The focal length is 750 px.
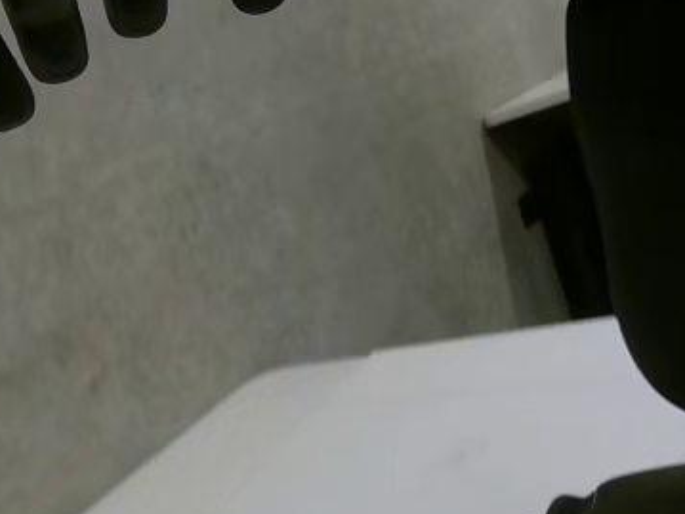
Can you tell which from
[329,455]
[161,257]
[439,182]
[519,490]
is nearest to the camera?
[519,490]

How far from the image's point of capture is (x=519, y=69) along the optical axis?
1831 millimetres

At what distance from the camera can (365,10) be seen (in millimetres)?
1317

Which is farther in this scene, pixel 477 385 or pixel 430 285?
pixel 430 285

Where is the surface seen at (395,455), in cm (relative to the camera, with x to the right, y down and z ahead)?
(4.6, 17.2, 64.6)

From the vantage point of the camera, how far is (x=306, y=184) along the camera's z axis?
112.1 cm

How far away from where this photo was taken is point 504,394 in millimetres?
689

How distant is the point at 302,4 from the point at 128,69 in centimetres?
38.7

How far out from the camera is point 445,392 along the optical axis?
2.416ft

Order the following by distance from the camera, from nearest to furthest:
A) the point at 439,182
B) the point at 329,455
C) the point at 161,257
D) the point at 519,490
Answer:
the point at 519,490
the point at 329,455
the point at 161,257
the point at 439,182

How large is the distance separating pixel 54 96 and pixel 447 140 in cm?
87.1

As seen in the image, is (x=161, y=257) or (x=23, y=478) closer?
(x=23, y=478)

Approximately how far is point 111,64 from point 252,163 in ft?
0.80

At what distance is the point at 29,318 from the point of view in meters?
0.73

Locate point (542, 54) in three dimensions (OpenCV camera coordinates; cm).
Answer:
(50.1, -50.9, 196.9)

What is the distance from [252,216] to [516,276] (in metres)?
0.83

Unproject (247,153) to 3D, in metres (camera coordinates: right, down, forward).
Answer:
(-0.131, -0.140, 1.025)

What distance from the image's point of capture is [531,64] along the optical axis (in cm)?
190.1

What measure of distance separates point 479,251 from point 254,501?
0.99m

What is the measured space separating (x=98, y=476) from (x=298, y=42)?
70.6 centimetres

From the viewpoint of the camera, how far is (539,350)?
756 mm

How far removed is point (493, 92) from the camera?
169.6 centimetres

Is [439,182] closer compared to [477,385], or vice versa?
[477,385]
